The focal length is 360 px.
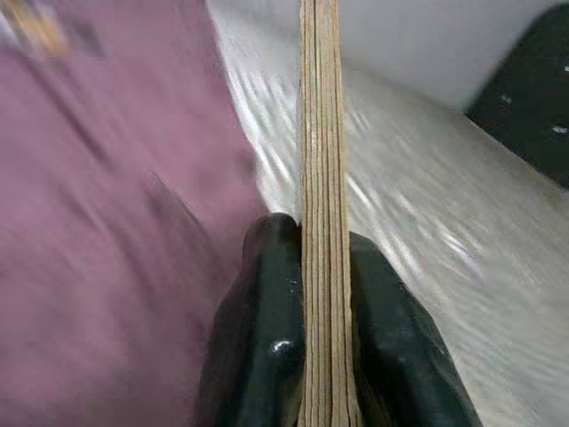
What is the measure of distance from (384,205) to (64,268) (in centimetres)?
40.7

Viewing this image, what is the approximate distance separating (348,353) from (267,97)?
649mm

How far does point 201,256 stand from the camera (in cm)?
24.1

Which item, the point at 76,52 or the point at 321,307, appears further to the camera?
the point at 76,52

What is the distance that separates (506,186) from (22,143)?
3.041 ft

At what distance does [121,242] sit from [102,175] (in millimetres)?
78

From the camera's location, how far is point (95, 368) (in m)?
0.164

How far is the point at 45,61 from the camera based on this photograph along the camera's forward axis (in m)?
0.396

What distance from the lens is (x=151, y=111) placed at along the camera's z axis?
1.287 ft

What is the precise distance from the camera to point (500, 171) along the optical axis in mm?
951

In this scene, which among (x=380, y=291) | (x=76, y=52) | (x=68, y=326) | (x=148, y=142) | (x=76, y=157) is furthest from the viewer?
(x=76, y=52)

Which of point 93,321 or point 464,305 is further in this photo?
point 464,305

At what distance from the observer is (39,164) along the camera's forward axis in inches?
10.49

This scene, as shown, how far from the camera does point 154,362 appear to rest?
17.6cm

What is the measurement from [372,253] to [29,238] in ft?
0.692

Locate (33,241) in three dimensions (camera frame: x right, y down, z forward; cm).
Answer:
(-14.4, 1.8, 20.8)

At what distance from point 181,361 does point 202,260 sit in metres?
0.072

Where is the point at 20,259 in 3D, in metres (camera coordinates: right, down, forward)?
(-0.143, 0.026, 0.196)

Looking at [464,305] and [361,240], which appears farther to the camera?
[464,305]

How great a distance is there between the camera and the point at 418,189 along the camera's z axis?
0.610 metres

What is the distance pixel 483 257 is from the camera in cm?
50.3

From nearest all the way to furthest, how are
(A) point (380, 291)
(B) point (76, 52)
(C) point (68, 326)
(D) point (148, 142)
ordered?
(A) point (380, 291), (C) point (68, 326), (D) point (148, 142), (B) point (76, 52)

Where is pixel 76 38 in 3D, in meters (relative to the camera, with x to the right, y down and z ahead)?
(-0.272, -0.224, 0.473)
